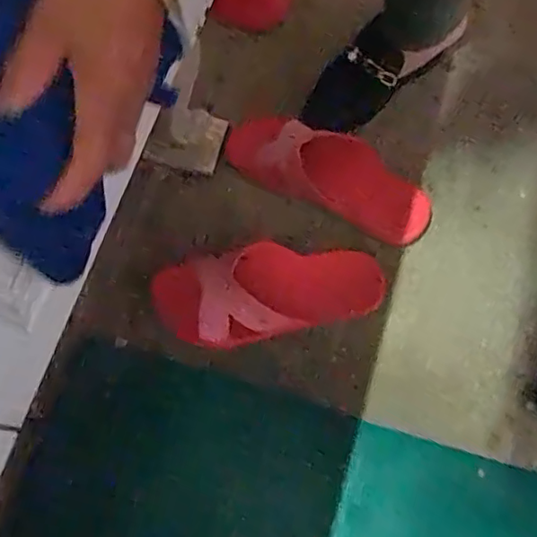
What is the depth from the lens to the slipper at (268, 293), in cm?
63.2
